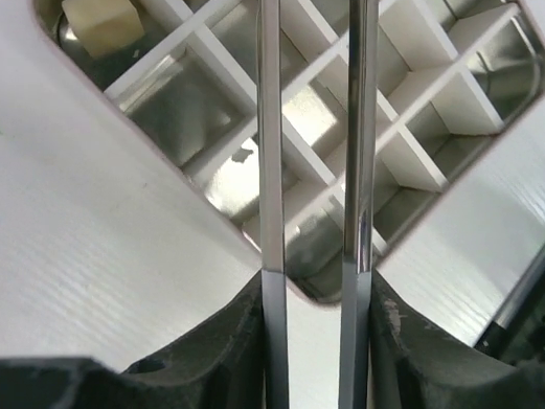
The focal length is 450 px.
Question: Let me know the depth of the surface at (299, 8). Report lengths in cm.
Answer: The camera is separated from the surface at (299, 8) by 20.0 cm.

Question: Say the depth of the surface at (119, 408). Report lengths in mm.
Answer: The camera is separated from the surface at (119, 408) by 40 mm.

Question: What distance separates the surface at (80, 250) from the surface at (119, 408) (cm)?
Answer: Between the surface at (80, 250) and the surface at (119, 408), the distance is 21.2 cm.

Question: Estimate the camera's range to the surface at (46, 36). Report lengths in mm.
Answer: From the lens, the surface at (46, 36) is about 170 mm away.

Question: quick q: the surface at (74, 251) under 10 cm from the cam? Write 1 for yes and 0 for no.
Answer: 0

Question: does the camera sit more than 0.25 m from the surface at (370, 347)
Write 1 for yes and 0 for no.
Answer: 0

